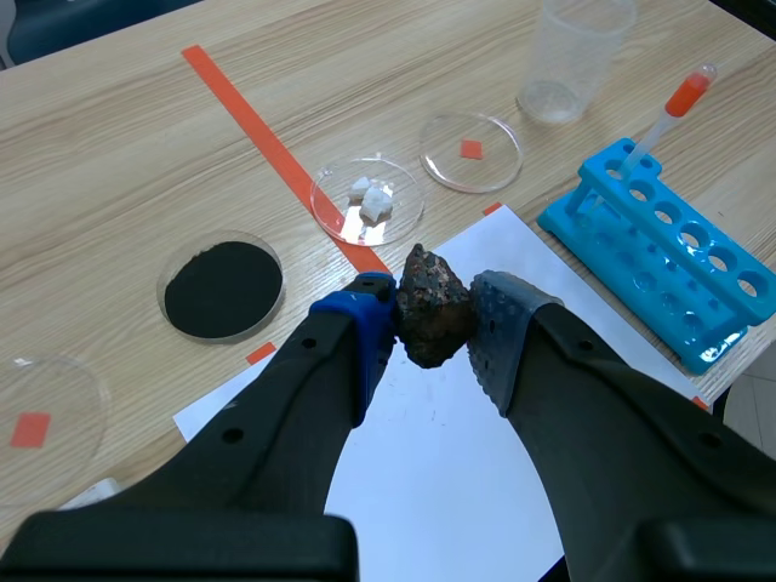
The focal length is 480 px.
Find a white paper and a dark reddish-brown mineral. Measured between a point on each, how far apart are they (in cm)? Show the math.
White paper: at (438, 488), depth: about 28.9 cm
Dark reddish-brown mineral: at (438, 321), depth: about 13.0 cm
Offset in the image plane: about 11.0 cm
Depth offset = 28.9 - 13.0 = 15.9 cm
Total distance = sqrt(offset in the image plane^2 + depth offset^2) = sqrt(11.0^2 + 15.9^2) = 19.3 cm
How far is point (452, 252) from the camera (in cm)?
37.0
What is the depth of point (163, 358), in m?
0.317
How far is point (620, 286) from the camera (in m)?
0.347
